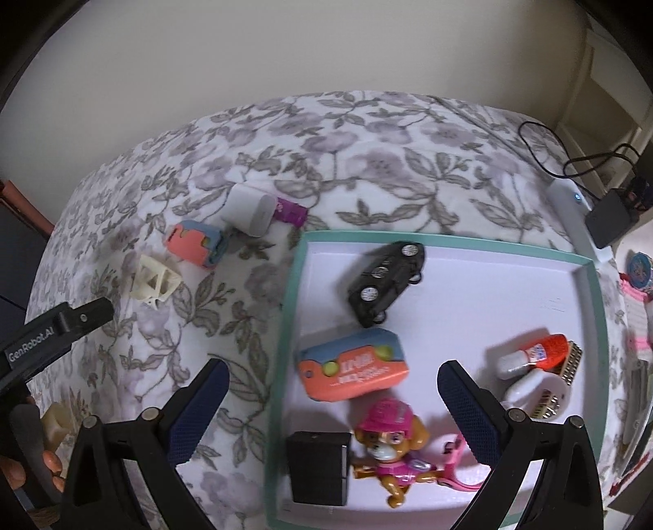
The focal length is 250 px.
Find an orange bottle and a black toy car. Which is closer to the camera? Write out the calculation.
Orange bottle: pixel (515, 365), depth ~ 14.2 cm
Black toy car: pixel (384, 280), depth ~ 16.6 cm
Compare the depths: 14.2 < 16.6
Closer to the camera: orange bottle
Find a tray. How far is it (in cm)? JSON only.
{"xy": [486, 297], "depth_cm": 18.1}
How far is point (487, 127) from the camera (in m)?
0.26
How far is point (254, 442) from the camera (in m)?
0.17
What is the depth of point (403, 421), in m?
0.13
